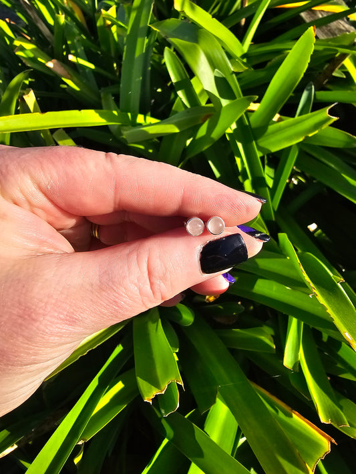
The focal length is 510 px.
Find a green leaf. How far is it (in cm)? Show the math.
Pixel: (290, 151)
Endpoints: (273, 207), (312, 83)
Apparent span = sqrt((312 - 273)^2 + (207 - 83)^2) = 130 px
True span: about 7.5 cm
Distance from the camera = focal length * true span / apparent span = 510 * 7.5 / 130 = 29.4 cm
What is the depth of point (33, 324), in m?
0.221
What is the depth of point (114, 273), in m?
0.227
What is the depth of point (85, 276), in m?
0.224
